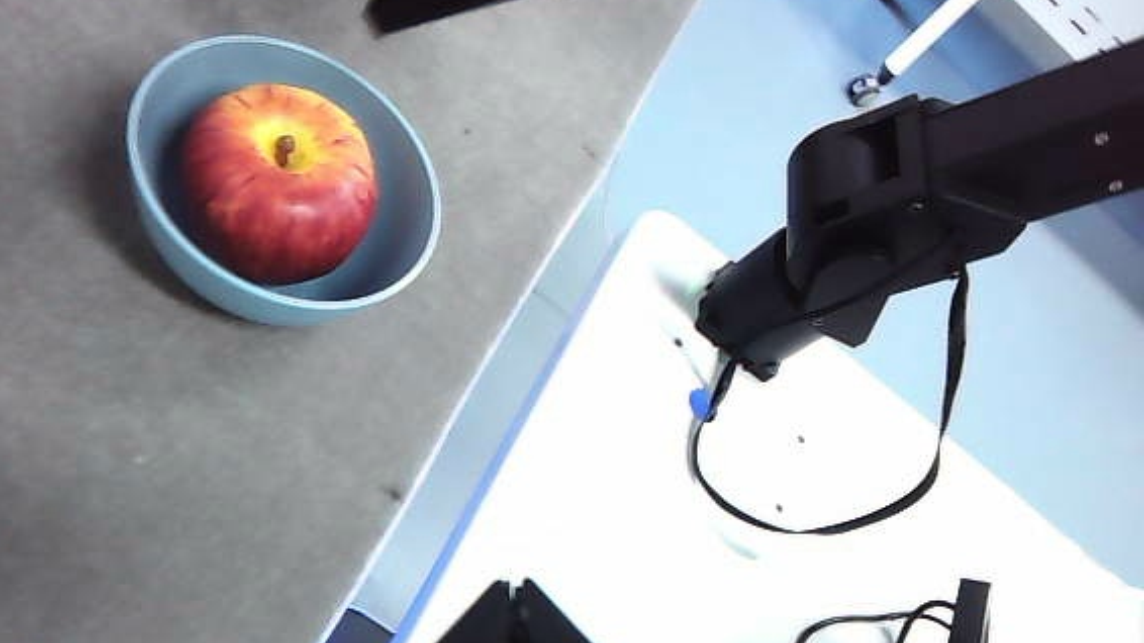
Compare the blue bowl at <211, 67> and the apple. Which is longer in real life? The blue bowl
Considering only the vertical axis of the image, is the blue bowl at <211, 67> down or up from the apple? Up
